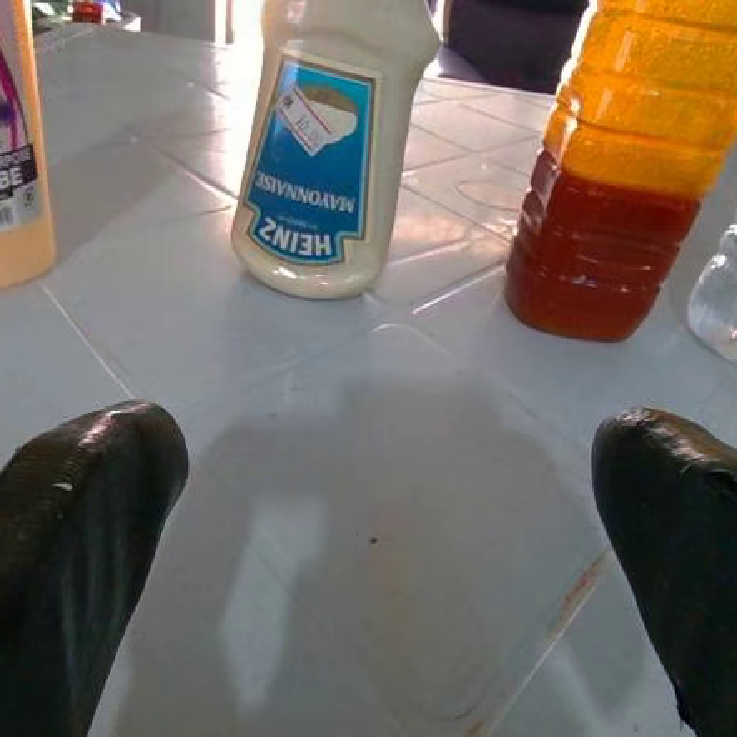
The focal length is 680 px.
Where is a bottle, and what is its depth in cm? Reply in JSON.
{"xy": [343, 59], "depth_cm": 20.8}
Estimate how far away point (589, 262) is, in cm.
25.6
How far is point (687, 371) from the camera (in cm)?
26.4
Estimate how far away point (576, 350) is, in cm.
26.6
